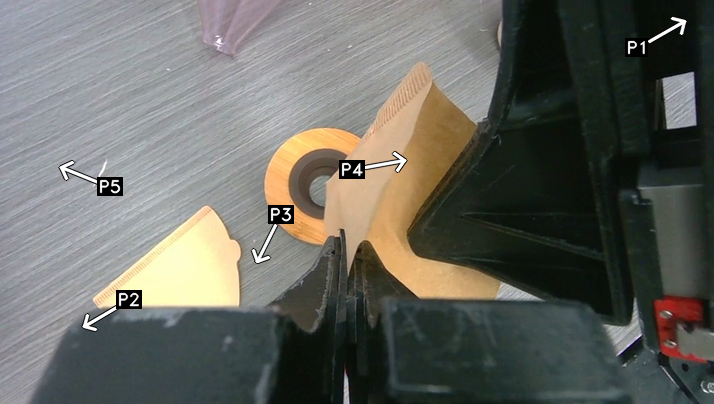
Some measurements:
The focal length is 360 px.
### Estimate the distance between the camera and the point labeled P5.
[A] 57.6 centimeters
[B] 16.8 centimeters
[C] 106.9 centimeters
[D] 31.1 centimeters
D

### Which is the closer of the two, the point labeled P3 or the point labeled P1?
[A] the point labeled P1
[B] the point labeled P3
A

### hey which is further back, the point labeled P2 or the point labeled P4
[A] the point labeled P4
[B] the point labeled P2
A

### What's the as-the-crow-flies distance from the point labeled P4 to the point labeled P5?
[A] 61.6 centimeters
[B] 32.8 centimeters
B

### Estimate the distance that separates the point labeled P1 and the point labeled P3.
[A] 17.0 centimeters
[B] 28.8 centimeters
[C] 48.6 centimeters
B

